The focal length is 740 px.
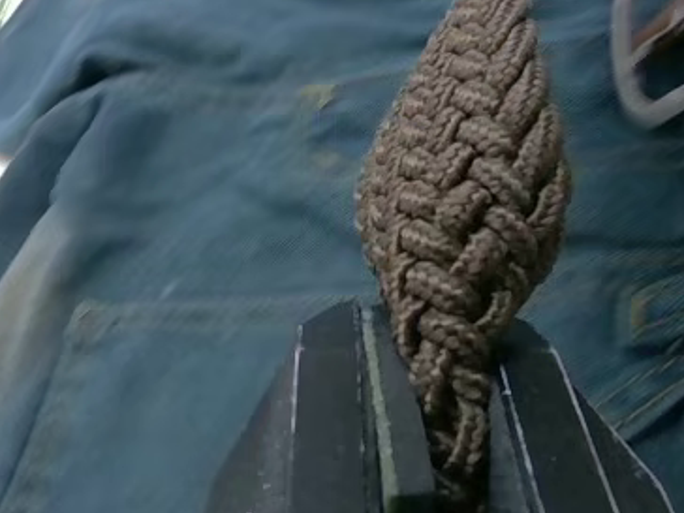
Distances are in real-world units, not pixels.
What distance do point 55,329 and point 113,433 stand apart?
5.4 cm

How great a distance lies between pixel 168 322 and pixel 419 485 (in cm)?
20.3

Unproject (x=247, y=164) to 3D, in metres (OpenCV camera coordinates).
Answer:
(-0.034, -0.032, 0.267)

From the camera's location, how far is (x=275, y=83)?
27.7cm

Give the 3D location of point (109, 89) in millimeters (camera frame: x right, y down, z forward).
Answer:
(-98, -70, 320)

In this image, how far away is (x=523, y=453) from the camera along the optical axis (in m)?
0.062

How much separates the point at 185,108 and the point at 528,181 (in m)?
0.244

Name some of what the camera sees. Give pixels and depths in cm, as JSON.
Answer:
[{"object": "brown braided belt", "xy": [466, 192], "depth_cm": 7.7}]

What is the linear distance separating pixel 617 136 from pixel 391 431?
0.142 metres

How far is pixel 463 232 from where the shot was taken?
0.076 meters

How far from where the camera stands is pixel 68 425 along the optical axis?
251mm

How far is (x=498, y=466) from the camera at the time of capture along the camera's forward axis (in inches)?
2.56

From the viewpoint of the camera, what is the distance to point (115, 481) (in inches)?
9.13

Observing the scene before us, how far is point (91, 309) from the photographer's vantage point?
272 millimetres

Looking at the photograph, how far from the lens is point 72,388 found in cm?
25.8

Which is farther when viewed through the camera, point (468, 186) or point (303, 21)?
point (303, 21)

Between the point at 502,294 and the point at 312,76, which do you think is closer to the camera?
the point at 502,294

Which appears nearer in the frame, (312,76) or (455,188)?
(455,188)
